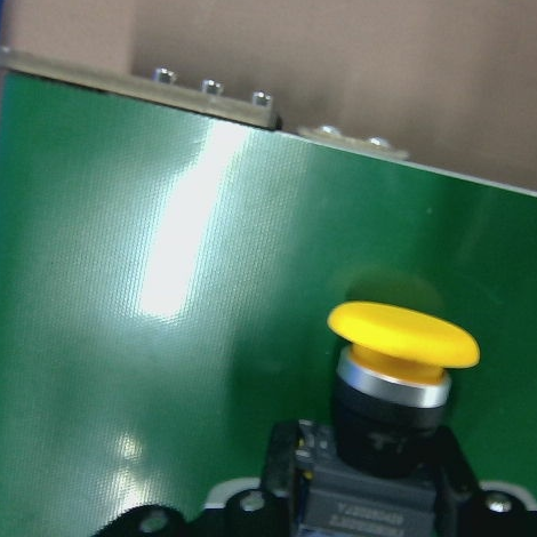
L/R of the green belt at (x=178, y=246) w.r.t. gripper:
Left
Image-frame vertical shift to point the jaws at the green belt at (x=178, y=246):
Up
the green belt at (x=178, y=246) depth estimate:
153 millimetres
